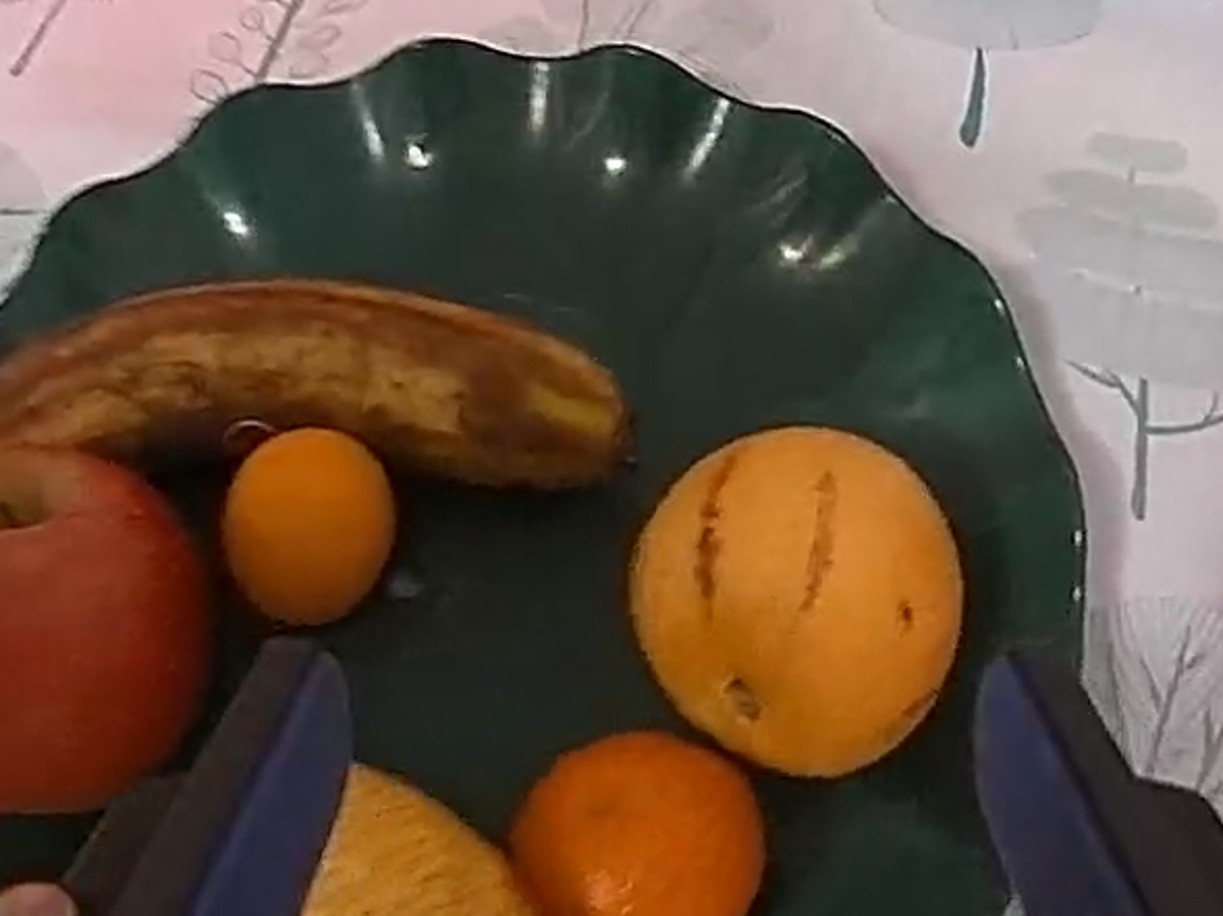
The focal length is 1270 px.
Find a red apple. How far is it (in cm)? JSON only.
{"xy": [36, 644], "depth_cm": 18.0}
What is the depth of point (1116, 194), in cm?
27.1
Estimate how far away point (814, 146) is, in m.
0.25
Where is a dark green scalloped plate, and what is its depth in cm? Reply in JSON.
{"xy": [576, 150], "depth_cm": 26.7}
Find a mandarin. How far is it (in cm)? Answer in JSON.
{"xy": [642, 852], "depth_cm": 17.5}
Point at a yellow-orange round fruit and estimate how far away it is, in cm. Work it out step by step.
Position in the image: (798, 593)
Edge pixels: (655, 505), (944, 685)
Apparent size = √((944 − 655)² + (685 − 505)²) = 340 px
Actual size ≈ 5.2 cm
Depth = focal length × actual size / apparent size = 1270 × 5.2 / 340 = 19.4 cm
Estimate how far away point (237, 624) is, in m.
0.23
